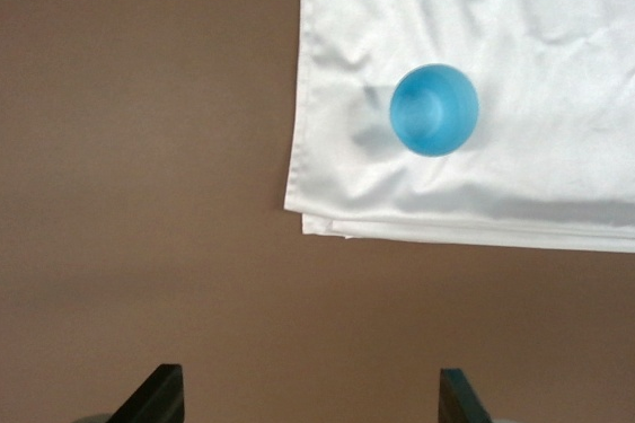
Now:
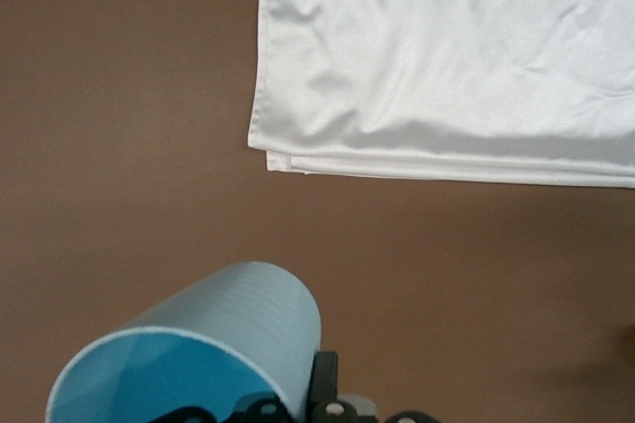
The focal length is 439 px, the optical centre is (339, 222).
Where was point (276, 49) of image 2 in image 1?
[318, 99]
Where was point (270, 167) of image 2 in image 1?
[305, 230]
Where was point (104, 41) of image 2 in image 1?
[114, 83]
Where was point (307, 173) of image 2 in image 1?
[348, 237]
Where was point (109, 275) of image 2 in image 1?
[113, 349]
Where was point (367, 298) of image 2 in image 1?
[408, 371]
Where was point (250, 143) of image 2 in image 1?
[287, 206]
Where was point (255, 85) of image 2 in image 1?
[292, 138]
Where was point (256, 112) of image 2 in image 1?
[294, 170]
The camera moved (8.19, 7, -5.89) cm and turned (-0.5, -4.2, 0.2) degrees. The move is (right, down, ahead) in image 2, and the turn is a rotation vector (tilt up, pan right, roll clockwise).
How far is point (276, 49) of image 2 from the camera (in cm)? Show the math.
Match in image 1: (318, 99)
Lens distortion: small
Corrected for the turn = (318, 99) rotated by (0.5, 4.2, -0.2) degrees = (350, 95)
Parallax in x = 350 - 276 = 74 px
Pixels from centre = 350 - 339 = 11 px
Depth = (focal length × move right - pixels from centre × move ahead) / parallax = (439 × 8.19 - 11 × (-5.89)) / 74 = (3595.41 - (-64.79)) / 74 = 3660.2 / 74 = 49.5 cm
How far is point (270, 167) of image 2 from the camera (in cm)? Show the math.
Match in image 1: (305, 230)
Lens distortion: small
Corrected for the turn = (305, 230) rotated by (0.5, 4.2, -0.2) degrees = (337, 226)
Parallax in x = 337 - 270 = 67 px
Pixels from centre = 337 - 339 = -2 px
Depth = (focal length × move right - pixels from centre × move ahead) / parallax = (439 × 8.19 - (-2) × (-5.89)) / 67 = (3595.41 - 11.78) / 67 = 3583.63 / 67 = 53.5 cm
